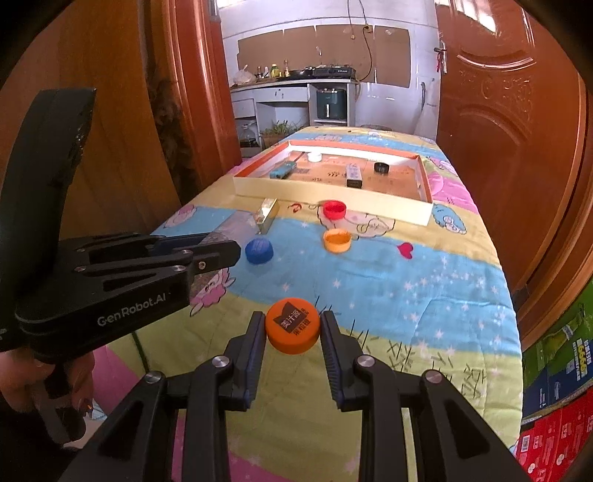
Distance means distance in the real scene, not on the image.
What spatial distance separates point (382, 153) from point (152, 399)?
511 mm

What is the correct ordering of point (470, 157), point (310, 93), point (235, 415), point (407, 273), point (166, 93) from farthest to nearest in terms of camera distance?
point (310, 93)
point (470, 157)
point (166, 93)
point (407, 273)
point (235, 415)

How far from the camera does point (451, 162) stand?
79.6cm

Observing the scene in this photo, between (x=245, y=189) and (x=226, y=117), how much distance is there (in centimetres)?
22.4

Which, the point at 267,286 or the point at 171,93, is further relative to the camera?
the point at 171,93

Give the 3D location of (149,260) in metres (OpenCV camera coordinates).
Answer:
(-0.072, 0.001, 0.097)

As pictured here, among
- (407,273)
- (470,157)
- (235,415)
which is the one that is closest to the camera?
(235,415)

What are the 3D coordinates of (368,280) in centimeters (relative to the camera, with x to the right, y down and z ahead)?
(7.2, 2.1, 21.1)

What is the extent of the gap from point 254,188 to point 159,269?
27.3cm

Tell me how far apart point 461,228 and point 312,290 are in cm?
23.5

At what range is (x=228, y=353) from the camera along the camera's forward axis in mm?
81

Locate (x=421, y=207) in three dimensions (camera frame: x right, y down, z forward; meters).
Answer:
(0.160, -0.065, 0.251)

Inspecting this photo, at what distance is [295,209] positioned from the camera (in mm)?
309

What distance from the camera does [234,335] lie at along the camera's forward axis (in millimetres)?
181

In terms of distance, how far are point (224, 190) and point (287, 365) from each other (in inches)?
12.83

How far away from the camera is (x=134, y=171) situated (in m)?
0.27

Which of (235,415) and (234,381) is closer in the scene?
(234,381)

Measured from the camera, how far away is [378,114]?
5.786 ft

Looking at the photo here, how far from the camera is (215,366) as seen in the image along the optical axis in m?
0.07

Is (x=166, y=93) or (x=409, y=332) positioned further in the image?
(x=166, y=93)

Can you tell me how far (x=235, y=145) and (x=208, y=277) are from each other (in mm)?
428

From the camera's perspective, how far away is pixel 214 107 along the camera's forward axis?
1.202ft

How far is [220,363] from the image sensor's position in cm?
7.3
